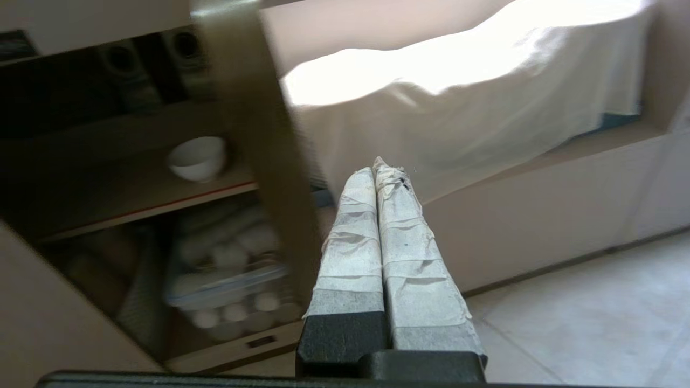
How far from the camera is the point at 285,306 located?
871mm

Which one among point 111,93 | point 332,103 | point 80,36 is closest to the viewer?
point 80,36

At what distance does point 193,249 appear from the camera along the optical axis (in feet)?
2.955

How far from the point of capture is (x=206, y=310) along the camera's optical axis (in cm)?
82.1

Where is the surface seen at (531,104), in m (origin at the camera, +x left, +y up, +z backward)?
(-0.377, 0.183, -0.701)

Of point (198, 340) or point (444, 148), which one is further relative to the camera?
point (198, 340)

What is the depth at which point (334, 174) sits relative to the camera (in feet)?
2.250

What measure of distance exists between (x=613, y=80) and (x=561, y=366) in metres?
0.651

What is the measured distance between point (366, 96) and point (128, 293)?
2.395 ft

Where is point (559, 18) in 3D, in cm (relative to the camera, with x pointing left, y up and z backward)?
(-42.4, 34.9, -68.3)

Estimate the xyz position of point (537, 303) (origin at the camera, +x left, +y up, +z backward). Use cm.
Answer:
(-51.4, -29.3, -92.7)

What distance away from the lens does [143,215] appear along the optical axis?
0.689m

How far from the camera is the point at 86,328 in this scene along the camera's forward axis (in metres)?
0.670

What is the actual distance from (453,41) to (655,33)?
0.399 metres

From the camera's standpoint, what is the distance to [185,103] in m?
0.841

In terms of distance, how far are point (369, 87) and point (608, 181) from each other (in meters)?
0.622

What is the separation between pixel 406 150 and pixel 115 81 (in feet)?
2.155

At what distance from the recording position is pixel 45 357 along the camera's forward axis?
0.693 m

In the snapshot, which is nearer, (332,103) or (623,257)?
(332,103)

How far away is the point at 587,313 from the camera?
893 mm

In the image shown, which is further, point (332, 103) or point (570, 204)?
point (570, 204)

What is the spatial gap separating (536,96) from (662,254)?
709mm

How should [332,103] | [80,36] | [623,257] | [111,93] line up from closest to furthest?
[80,36] < [332,103] < [111,93] < [623,257]
